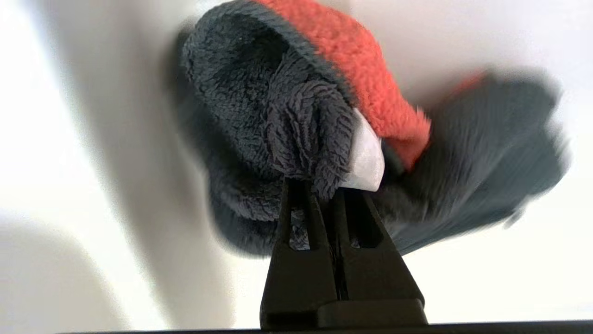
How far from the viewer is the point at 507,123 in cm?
12.6

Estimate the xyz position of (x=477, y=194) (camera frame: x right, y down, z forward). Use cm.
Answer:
(8.7, 1.3, 14.3)

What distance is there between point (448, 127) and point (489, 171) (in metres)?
0.03

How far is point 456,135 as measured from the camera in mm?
126

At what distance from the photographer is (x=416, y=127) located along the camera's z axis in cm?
12.3

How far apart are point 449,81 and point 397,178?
0.06 m

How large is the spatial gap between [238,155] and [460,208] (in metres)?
0.11

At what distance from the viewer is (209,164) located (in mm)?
138

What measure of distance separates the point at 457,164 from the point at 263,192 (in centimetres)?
8.4

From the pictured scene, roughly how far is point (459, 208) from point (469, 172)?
0.02 meters

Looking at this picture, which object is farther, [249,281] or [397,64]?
[249,281]

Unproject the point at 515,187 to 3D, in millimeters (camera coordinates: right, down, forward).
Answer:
(107, 10, 144)

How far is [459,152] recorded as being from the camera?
0.13 meters

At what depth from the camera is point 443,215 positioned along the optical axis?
134 mm

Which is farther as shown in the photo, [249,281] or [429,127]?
[249,281]

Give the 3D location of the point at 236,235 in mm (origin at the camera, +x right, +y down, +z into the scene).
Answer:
(-29, 32, 139)

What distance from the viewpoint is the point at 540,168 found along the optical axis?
0.467ft

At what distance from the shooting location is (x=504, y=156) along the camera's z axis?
0.452ft

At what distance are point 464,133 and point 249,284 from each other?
6.16 inches

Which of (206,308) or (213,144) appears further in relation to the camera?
(206,308)

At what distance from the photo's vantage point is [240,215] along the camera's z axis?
5.27 inches
